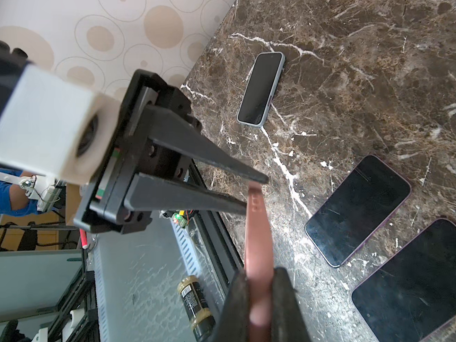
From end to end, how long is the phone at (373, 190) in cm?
14

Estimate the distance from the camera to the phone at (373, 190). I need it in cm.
31

